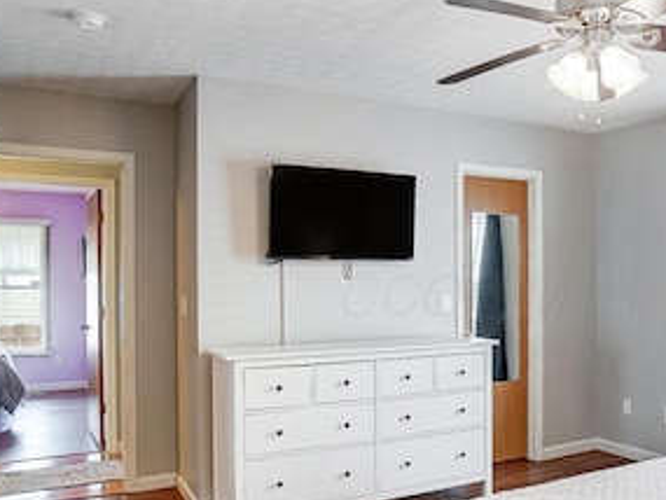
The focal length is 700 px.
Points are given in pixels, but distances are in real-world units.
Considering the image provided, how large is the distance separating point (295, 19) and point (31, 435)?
476 cm

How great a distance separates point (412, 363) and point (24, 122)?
2.54m

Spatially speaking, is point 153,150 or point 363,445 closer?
point 363,445

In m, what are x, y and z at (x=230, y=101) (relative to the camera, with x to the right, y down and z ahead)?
(-0.50, -0.78, 3.98)

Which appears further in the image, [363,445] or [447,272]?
[447,272]

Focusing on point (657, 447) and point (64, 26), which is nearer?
point (64, 26)

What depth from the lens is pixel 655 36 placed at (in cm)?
215

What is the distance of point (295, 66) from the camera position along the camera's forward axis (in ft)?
12.2

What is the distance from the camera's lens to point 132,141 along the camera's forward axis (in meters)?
4.57

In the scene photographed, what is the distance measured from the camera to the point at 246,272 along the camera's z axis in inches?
157

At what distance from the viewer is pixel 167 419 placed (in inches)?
180

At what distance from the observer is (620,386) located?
15.0ft

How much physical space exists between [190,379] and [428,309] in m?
1.45

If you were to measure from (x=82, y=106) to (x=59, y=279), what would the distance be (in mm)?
5068

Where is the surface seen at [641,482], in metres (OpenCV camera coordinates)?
(1.01, 0.77, 2.10)

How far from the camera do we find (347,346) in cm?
386

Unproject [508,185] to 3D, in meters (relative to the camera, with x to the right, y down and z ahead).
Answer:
(1.24, -0.45, 4.77)

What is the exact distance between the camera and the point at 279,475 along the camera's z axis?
3503mm

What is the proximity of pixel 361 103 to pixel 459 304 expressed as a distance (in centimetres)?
139

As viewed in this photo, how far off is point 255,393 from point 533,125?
267cm

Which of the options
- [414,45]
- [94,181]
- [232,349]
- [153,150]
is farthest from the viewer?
[94,181]

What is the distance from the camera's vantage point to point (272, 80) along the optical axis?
3.98 meters

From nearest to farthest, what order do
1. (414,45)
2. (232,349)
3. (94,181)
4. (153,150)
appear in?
1. (414,45)
2. (232,349)
3. (153,150)
4. (94,181)
